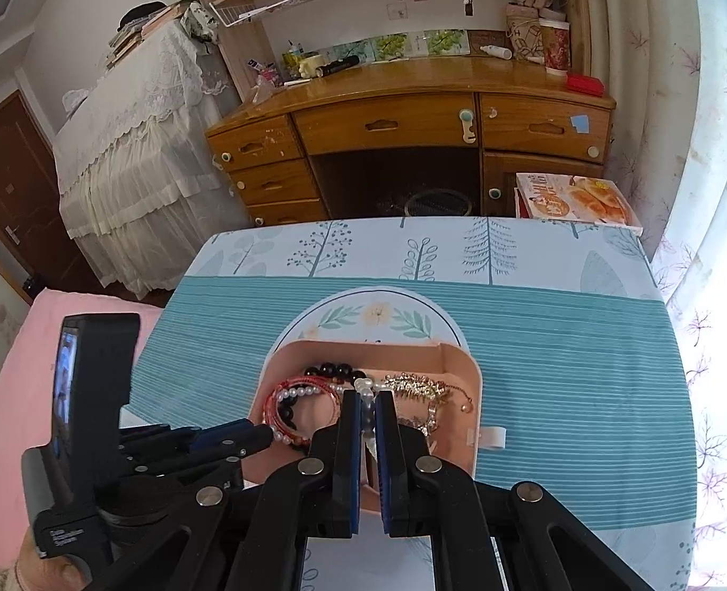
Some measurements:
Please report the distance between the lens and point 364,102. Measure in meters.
0.742 meters
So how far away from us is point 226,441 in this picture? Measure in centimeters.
18.2 centimeters
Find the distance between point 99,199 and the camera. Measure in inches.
46.8 inches
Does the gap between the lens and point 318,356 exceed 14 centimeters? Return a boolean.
true
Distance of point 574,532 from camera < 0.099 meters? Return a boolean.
true
